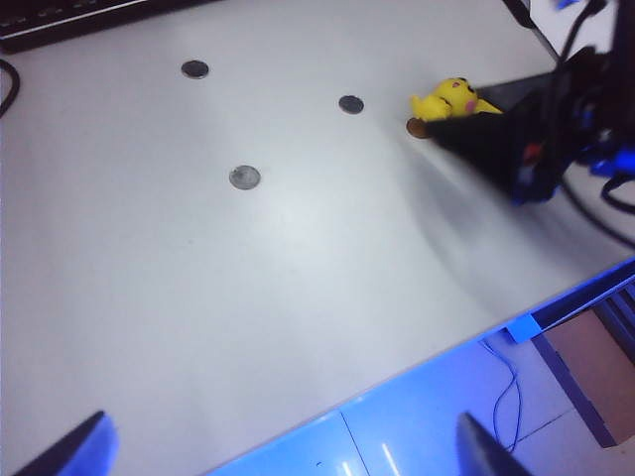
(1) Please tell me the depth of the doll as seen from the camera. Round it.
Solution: 32 cm
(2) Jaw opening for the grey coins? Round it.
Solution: 2 cm
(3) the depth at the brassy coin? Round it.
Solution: 33 cm
